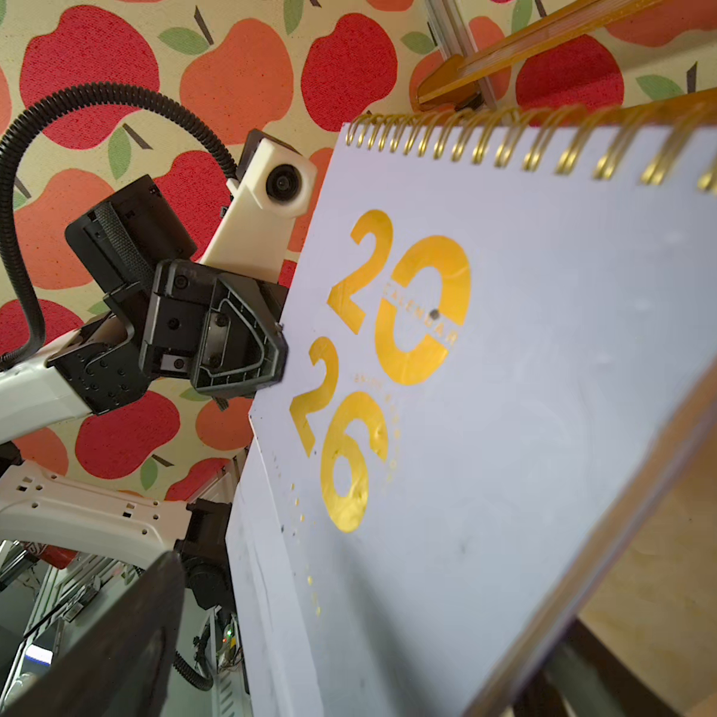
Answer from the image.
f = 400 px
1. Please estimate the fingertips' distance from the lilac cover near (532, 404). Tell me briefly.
The distance separating the lilac cover near (532, 404) from the fingertips is 6.1 centimetres.
